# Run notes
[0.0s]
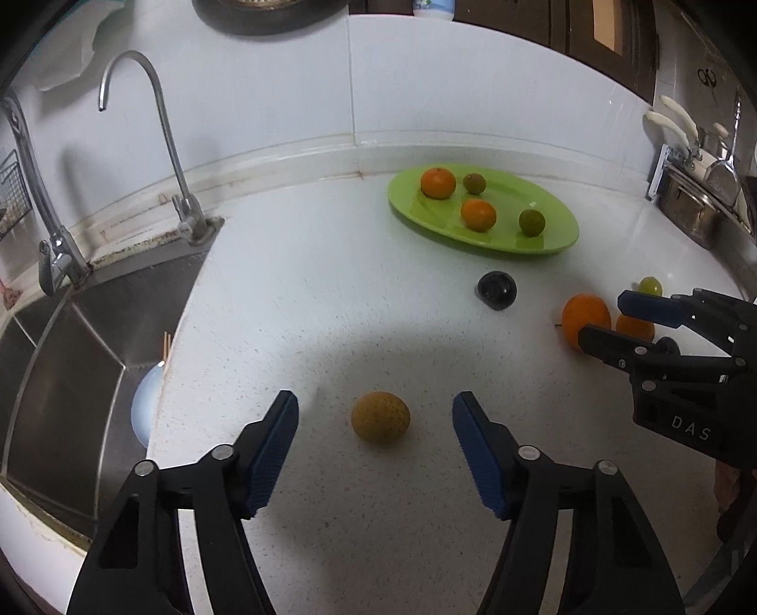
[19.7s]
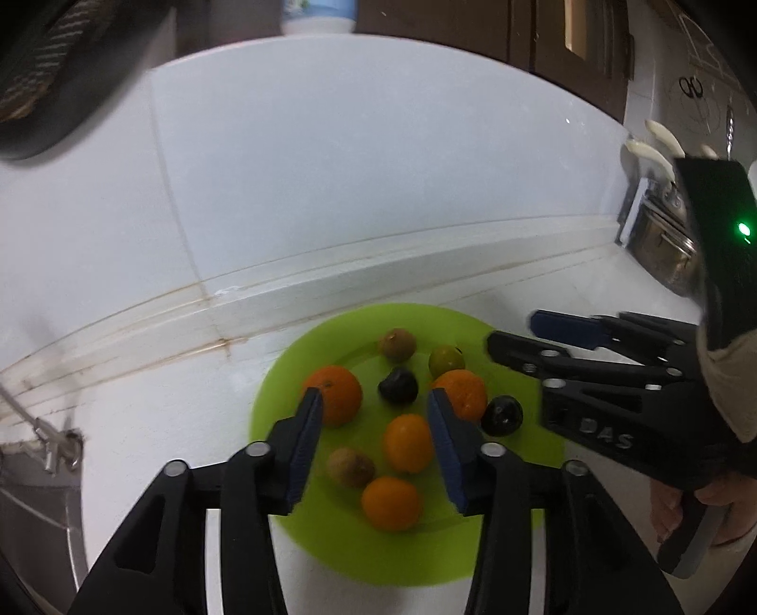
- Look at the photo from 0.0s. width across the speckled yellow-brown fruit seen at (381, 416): 2.8 cm
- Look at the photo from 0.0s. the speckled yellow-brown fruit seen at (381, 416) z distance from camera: 12.5 cm
